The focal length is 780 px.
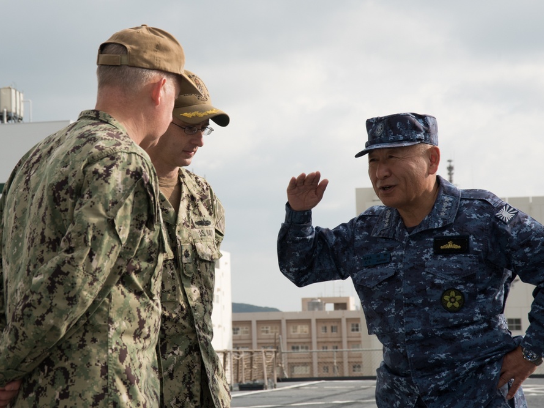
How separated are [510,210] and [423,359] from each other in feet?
2.62

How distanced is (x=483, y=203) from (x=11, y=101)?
45583 millimetres

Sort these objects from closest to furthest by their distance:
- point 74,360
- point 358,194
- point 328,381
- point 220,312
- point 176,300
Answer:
1. point 74,360
2. point 176,300
3. point 328,381
4. point 358,194
5. point 220,312

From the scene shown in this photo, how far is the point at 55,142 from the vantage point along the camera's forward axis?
100 inches

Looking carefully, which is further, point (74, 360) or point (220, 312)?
point (220, 312)

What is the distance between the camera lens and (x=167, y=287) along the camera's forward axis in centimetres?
342

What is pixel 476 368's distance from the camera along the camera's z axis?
3430mm

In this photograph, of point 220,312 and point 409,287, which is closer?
point 409,287

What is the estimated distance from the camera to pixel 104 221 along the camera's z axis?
2.26 meters

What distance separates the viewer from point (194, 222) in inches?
144

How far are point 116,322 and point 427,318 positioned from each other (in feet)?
5.47

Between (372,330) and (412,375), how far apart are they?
356 mm

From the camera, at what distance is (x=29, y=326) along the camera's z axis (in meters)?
2.22

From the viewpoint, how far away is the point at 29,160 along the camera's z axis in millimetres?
2596

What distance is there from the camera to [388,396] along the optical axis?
3.63m

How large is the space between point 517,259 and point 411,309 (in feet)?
1.72

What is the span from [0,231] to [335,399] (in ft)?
35.0

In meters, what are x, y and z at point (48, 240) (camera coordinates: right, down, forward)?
(-0.67, 0.11, 2.33)

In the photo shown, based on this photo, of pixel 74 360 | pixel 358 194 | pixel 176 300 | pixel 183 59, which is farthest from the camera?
pixel 358 194

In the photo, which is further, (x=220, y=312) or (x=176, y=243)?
(x=220, y=312)

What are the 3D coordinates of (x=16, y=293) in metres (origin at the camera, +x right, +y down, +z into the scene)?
(-0.77, 0.27, 2.35)

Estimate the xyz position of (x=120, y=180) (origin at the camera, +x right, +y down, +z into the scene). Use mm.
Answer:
(-452, -71, 2319)

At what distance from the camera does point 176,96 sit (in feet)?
9.12
